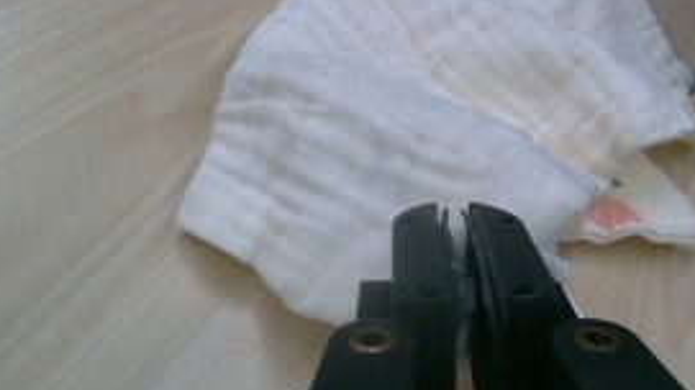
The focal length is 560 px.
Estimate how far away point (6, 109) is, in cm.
16.6
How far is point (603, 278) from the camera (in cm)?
18.2
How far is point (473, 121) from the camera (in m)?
0.16
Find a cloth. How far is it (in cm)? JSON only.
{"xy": [439, 65], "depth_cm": 18.6}
